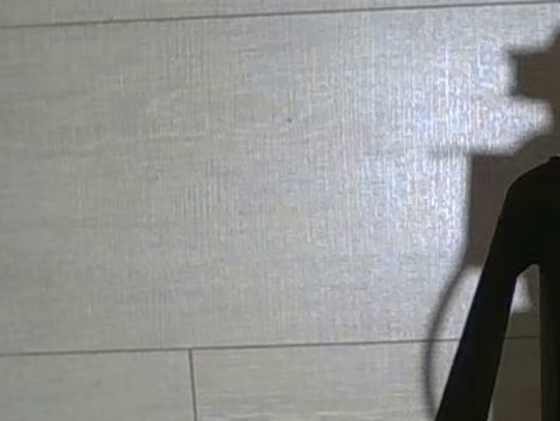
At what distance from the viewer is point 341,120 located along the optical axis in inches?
21.47

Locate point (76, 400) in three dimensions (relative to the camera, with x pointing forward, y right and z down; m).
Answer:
(0.606, -0.122, 0.118)

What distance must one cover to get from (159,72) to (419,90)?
15.4 cm

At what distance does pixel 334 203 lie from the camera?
551 mm

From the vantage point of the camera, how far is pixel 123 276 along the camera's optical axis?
0.589 metres

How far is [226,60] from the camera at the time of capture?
22.02 inches

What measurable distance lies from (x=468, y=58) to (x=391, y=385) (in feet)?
0.665

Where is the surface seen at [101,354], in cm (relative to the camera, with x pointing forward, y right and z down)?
(59.8, -10.6, 8.9)

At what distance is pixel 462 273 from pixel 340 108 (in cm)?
12.2

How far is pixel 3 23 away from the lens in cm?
59.2

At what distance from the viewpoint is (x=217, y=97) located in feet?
1.847

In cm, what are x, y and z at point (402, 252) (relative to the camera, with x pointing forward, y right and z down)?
(54.4, 7.4, 2.5)

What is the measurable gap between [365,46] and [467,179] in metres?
0.098

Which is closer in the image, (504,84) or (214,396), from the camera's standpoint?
(504,84)

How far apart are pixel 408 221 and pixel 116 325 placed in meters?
0.192

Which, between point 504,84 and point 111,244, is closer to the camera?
point 504,84

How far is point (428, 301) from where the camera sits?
1.782ft

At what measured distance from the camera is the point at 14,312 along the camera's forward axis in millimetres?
610

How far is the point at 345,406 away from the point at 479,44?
234 millimetres

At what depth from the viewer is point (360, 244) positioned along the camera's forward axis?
21.64 inches
